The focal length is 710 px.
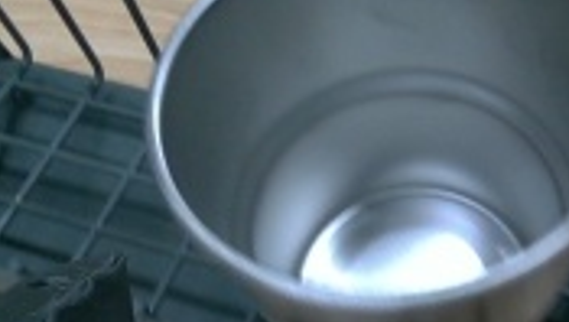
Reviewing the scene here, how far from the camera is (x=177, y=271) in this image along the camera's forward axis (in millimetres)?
219

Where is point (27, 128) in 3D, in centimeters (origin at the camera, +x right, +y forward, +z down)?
(-8.2, 25.4, -1.0)

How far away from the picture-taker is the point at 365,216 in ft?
0.584

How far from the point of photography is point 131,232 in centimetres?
23.1

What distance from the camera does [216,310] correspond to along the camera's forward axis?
0.711 feet

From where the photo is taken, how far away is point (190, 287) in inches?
8.69

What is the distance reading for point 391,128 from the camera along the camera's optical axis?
0.555 ft

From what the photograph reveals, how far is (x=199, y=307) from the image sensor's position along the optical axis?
0.717 feet

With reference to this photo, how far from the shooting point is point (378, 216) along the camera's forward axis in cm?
17.7

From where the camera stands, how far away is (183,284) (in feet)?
0.727
